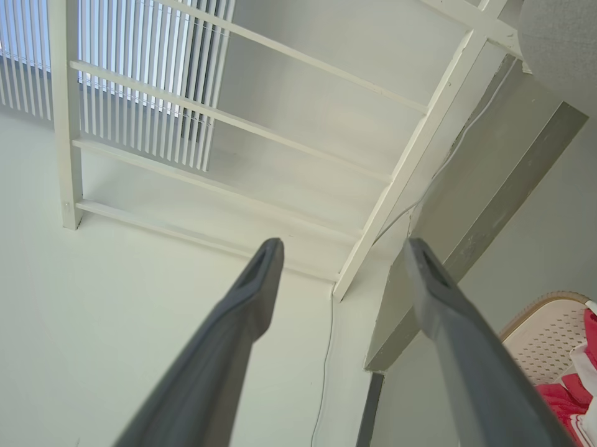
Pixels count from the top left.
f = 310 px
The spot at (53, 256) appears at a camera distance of 94.1 cm.
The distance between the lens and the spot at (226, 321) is 7.7 cm.
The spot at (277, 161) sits 104.9 cm from the camera.
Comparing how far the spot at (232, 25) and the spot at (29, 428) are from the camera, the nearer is the spot at (232, 25).
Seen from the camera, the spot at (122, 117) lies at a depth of 90.6 cm.
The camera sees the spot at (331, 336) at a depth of 100.2 cm.
